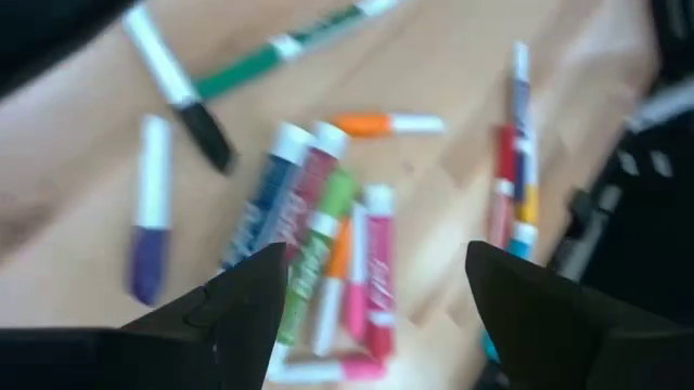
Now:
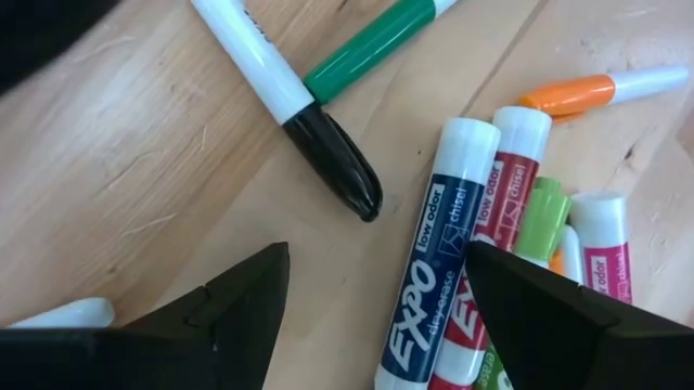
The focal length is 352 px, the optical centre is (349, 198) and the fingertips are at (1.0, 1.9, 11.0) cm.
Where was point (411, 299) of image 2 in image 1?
[242, 222]
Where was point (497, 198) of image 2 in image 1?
[311, 176]
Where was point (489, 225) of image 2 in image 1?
[303, 190]
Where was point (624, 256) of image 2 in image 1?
[390, 225]
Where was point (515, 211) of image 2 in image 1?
[318, 184]
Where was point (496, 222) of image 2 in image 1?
[305, 189]
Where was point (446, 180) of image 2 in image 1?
[273, 157]
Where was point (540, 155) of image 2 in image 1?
[338, 155]
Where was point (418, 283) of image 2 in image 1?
[248, 216]
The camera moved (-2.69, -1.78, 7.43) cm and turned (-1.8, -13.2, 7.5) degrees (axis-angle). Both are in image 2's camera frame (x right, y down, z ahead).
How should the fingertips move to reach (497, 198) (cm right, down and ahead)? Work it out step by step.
Match in image 1: (311, 176)
Lens distortion: small
Without the rotation = (311, 176) rotated by (1.8, 13.2, -7.5) degrees = (389, 165)
Shift in x = 389 − 497 = -108 px
Pixels from centre = 389 − 349 = 40 px
Depth = (focal length × move right − pixels from centre × move ahead) / shift = (352 × (-2.69) − 40 × 7.43) / (-108) = (-946.88 − 297.2) / (-108) = -1244.08 / (-108) = 11.5 cm
Right of the camera = (x − centre x) × depth / focal length = (497 − 349) × 11.5 / 352 = 4.8 cm
Down from the camera = (y − centre y) × depth / focal length = (198 − 198) × 11.5 / 352 = 0.0 cm
Offset = (right, down, depth) − fingertips = (4.8, 0.0, 11.5) − (1.0, 1.9, 11.0) = (3.8, -1.9, 0.5) cm
Would closing now pinch that exact spot? maybe
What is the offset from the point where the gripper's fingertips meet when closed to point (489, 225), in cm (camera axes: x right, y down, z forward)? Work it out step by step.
Match in image 1: (303, 190)
Lens distortion: small
Without the rotation = (303, 190) rotated by (1.8, 13.2, -7.5) degrees = (383, 180)
Shift in x = 383 − 489 = -106 px
Pixels from centre = 383 − 349 = 34 px
Depth = (focal length × move right − pixels from centre × move ahead) / shift = (352 × (-2.69) − 34 × 7.43) / (-106) = (-946.88 − 252.62) / (-106) = -1199.5 / (-106) = 11.3 cm
Right of the camera = (x − centre x) × depth / focal length = (489 − 349) × 11.3 / 352 = 4.5 cm
Down from the camera = (y − centre y) × depth / focal length = (225 − 198) × 11.3 / 352 = 0.9 cm
Offset = (right, down, depth) − fingertips = (4.5, 0.9, 11.3) − (1.0, 1.9, 11.0) = (3.5, -1.0, 0.3) cm
Would closing now pinch that exact spot? maybe
